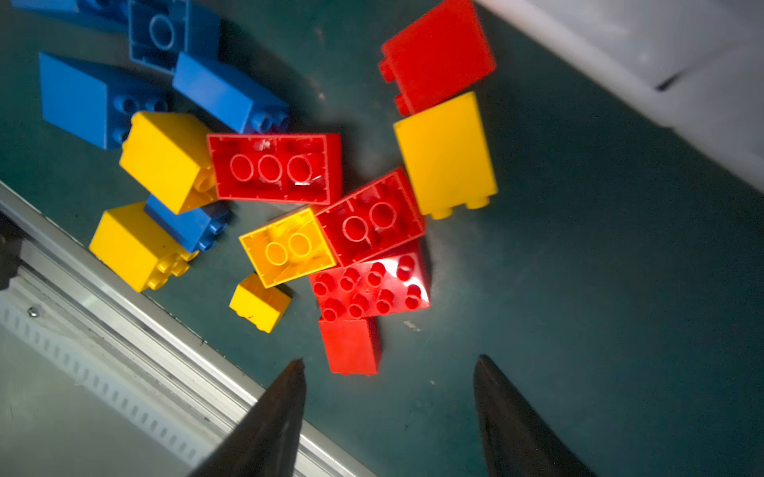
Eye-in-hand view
- In the picture, is the blue lego at (x=94, y=95) further left or further right than the red lego at (x=439, y=57)?
1: right 2: left
- 2
- Is the width of the yellow lego at (x=441, y=136) under 0.01 m?
1: No 2: Yes
- 1
- In terms of the image's left and right, which way does the blue lego at (x=94, y=95) go to reach the yellow lego at (x=441, y=136)?
1: left 2: right
- 2
